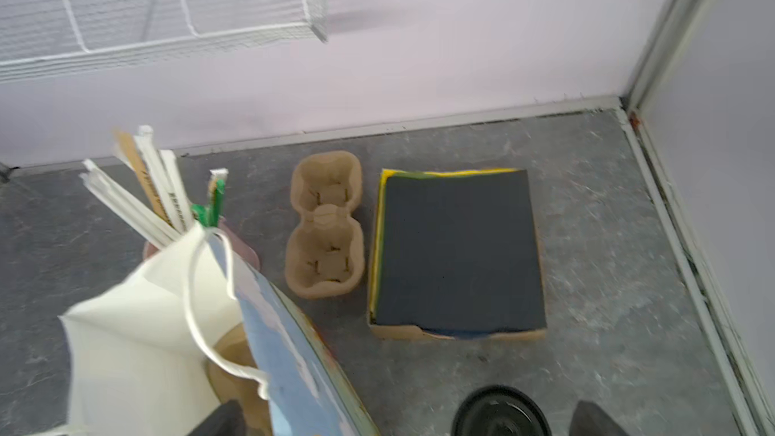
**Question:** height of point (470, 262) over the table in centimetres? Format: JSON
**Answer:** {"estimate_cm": 4.9}

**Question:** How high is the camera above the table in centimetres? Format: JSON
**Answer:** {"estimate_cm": 50.9}

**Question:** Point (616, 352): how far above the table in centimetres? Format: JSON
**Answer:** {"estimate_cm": 0.0}

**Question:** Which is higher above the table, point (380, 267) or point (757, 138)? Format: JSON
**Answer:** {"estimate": "point (757, 138)"}

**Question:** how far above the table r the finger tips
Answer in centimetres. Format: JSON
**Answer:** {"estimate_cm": 40.3}

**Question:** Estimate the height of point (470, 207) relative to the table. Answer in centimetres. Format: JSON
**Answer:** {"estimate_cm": 5.3}

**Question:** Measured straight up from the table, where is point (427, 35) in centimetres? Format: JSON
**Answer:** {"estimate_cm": 13.9}

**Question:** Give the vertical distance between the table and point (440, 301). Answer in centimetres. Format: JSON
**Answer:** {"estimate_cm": 5.0}

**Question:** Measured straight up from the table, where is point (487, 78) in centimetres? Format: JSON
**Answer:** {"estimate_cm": 5.0}

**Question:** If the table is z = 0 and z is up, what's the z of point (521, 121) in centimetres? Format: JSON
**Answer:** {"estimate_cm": 0.0}

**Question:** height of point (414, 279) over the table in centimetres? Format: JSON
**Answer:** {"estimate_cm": 5.2}

